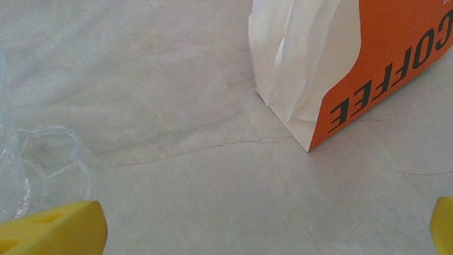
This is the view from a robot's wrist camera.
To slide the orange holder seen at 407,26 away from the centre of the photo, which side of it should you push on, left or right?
Left.
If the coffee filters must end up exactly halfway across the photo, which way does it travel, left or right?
Left.
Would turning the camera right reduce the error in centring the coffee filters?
Yes.
